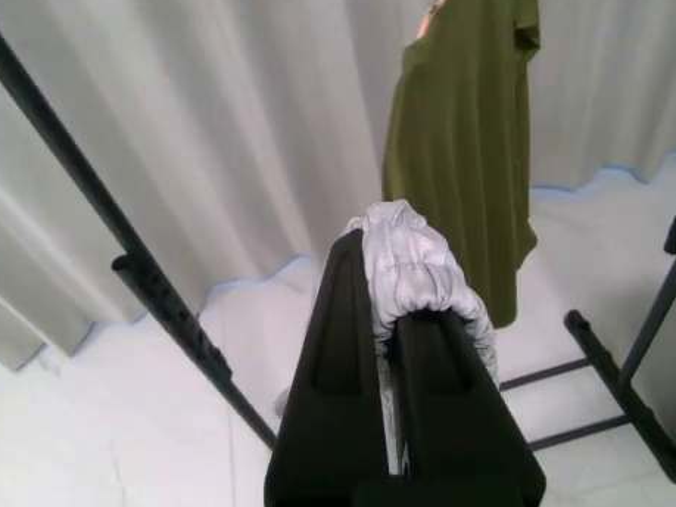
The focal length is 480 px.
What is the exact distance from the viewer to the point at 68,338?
1350 millimetres

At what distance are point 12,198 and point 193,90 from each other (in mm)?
483

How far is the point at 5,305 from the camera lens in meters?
1.198

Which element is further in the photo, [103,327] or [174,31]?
[103,327]

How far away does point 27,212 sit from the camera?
108.3 cm

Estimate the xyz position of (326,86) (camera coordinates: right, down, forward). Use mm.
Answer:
(-27, -374, 1067)

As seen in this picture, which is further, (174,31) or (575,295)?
(575,295)

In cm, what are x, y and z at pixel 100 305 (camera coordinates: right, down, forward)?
(-69.3, 15.3, 136.8)

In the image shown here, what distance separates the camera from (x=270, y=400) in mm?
1156

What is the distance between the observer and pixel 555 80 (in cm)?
115.5

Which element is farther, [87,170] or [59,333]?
[59,333]

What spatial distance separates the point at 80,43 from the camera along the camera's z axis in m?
0.890

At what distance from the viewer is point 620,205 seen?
4.454 ft

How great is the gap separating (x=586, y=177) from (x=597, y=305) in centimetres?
43.7

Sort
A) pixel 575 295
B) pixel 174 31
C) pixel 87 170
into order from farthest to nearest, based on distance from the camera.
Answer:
1. pixel 575 295
2. pixel 174 31
3. pixel 87 170

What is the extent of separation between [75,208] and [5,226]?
182mm

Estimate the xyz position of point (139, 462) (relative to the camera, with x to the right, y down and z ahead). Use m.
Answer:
(-0.477, 0.500, 1.117)

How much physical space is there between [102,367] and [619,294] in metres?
1.384

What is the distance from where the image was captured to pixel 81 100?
0.950 m

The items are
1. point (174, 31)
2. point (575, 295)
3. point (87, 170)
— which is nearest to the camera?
point (87, 170)

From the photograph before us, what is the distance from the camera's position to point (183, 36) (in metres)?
0.918

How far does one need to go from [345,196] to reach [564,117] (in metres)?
0.606

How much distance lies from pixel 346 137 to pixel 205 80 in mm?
353
